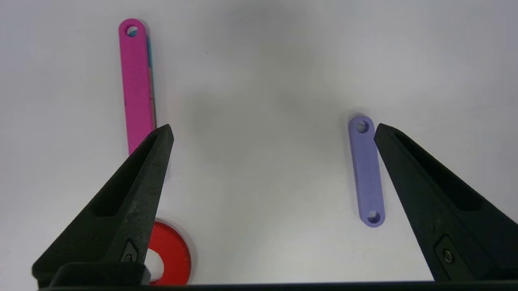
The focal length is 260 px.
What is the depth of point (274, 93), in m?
0.208
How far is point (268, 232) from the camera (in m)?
0.211
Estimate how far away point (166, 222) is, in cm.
21.3
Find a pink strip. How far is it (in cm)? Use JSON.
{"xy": [137, 84], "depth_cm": 19.6}
